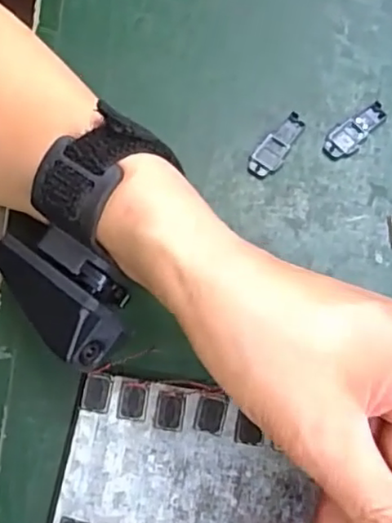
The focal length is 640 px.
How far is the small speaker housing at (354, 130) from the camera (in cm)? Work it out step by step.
Opposite edges: (324, 152), (385, 113)
Actual size ≈ 3.8 cm
Size in pixels = √((385 − 324)² + (152 − 113)²) = 72 px
Depth = focal length × actual size / size in pixels = 640 × 3.8 / 72 = 33.8 cm
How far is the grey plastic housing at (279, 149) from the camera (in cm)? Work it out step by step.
Opposite edges: (298, 115), (253, 175)
Actual size ≈ 3.9 cm
Size in pixels = √((298 − 253)² + (175 − 115)²) = 75 px
Depth = focal length × actual size / size in pixels = 640 × 3.9 / 75 = 33.3 cm
